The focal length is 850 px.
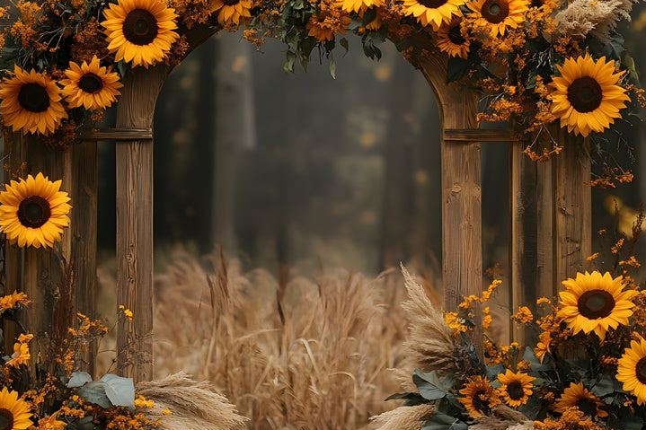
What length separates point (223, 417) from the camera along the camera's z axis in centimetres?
328

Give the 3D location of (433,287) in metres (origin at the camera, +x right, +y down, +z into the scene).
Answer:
(0.67, 0.44, 5.21)

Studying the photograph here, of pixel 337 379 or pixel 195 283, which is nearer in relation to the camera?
pixel 337 379

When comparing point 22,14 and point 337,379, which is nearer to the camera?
point 22,14

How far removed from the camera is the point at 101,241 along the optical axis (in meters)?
8.40

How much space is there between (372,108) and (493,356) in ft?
33.4

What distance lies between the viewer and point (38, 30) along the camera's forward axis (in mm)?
3325

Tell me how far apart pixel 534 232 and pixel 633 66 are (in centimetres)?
76

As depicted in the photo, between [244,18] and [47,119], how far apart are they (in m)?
0.87

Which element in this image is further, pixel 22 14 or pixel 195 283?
pixel 195 283

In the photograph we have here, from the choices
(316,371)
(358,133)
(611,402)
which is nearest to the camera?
(611,402)

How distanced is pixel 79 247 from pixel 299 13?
132cm

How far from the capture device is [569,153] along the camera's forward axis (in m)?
3.43

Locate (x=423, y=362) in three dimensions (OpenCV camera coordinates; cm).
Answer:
(40, 59, 340)

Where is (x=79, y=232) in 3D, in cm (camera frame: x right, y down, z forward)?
(-101, 7, 350)

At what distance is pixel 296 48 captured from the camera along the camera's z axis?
133 inches

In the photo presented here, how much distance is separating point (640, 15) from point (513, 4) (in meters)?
5.59

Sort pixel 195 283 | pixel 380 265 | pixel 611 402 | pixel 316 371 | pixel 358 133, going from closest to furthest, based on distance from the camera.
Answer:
pixel 611 402, pixel 316 371, pixel 195 283, pixel 380 265, pixel 358 133

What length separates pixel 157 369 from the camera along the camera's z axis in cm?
490

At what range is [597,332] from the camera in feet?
10.4

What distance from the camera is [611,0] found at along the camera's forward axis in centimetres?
334

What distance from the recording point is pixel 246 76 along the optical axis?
10.8 m

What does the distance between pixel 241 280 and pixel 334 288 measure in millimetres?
604
